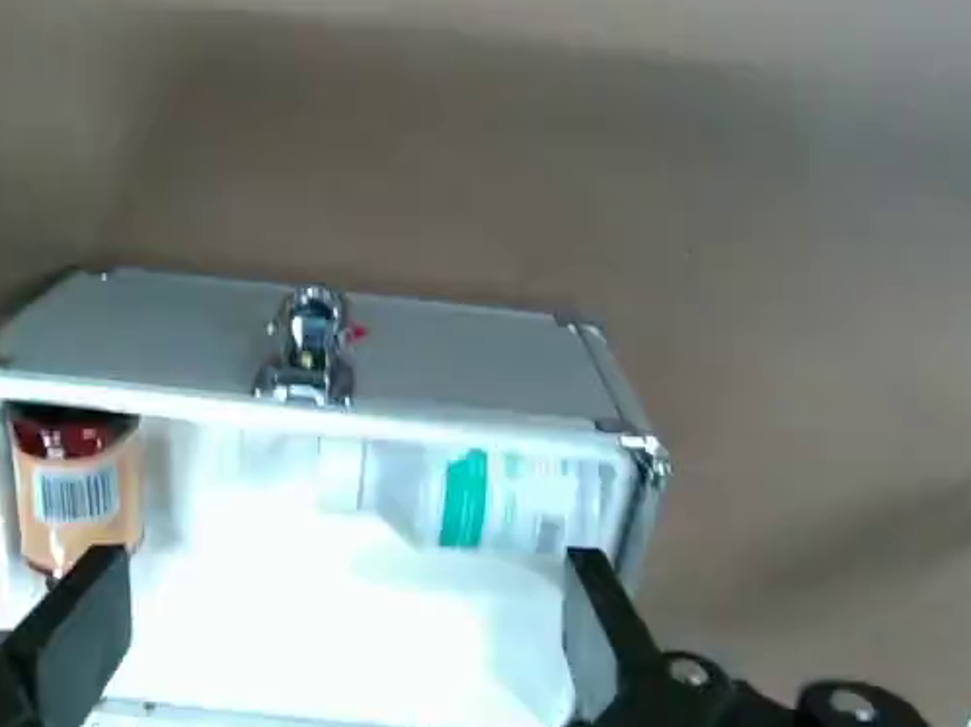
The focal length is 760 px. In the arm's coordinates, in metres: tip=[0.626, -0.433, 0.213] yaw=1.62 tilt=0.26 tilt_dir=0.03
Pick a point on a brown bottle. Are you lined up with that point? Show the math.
Brown bottle: pixel (78, 455)
Spot straight below the gripper: (383, 250)
Offset right in the picture ≈ -0.102 m
Offset up in the picture ≈ -0.036 m
Picture right, in the arm's axes = (cos(yaw), sin(yaw)) = (cos(1.62), sin(1.62)) = (-0.049, 0.999)
Picture up, in the arm's axes = (-sin(yaw), cos(yaw)) = (-0.999, -0.049)
Move = offset right · picture right + offset up · picture up = -0.102 · (-0.049, 0.999) + (-0.036) · (-0.999, -0.049) = (0.041, -0.100) m
Target = tip + move = (0.626, -0.433) + (0.041, -0.100) = (0.667, -0.533) m
Distance to move = √(0.041² + (-0.100)²) = 0.108 m
Lined up (within 0.02 m)? 0.108 ≥ 0.02, so no
